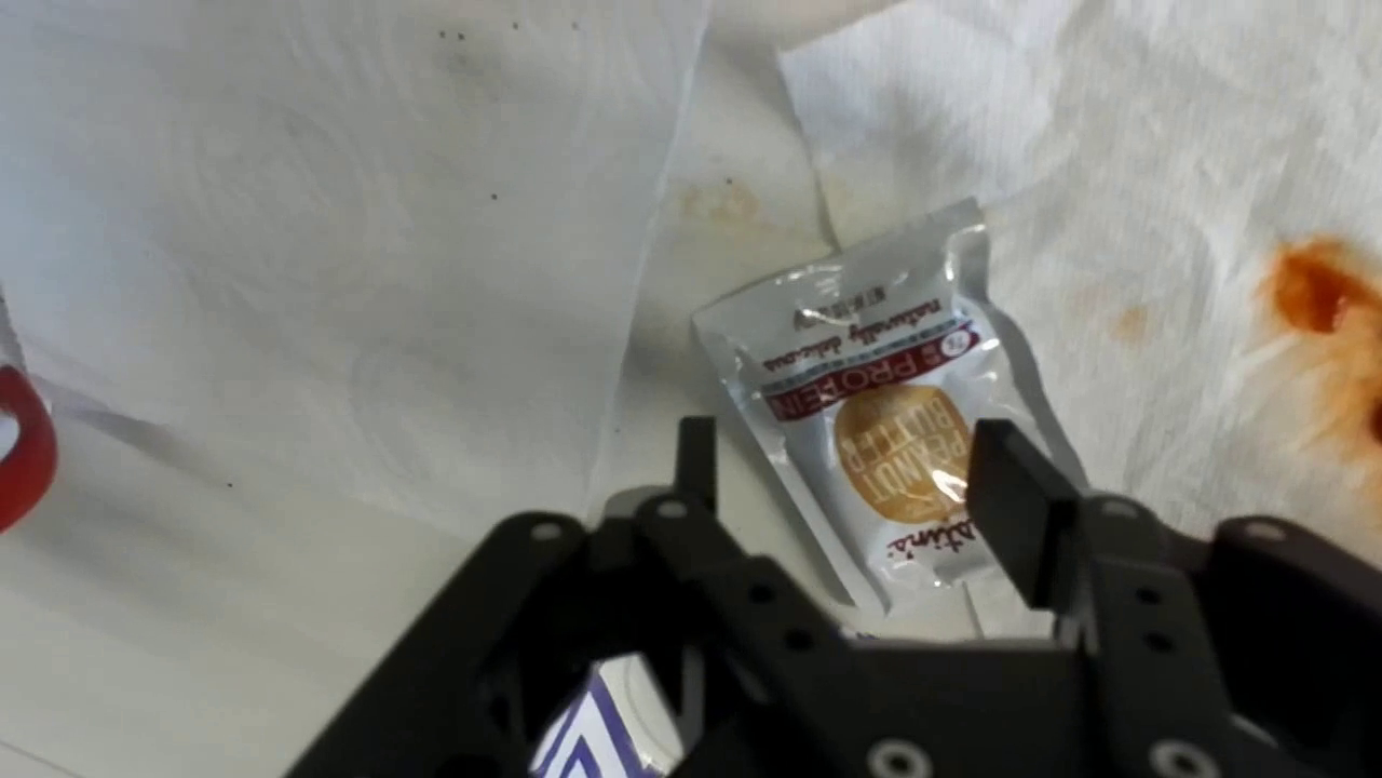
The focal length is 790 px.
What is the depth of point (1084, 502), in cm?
12.9
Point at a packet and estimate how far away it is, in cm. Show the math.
Position in the image: (851, 344)
Endpoints: (773, 467), (1010, 374)
Size in the image = sqrt((1010 - 773)**2 + (467 - 374)**2) = 255 px
Real size ~ 6.5 cm
Depth = focal length * real size / size in the image = 790 * 6.5 / 255 = 20.1 cm
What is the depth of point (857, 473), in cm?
20.9
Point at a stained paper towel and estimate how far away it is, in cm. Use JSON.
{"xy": [1153, 128], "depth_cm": 15.7}
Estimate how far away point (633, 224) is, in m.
0.19
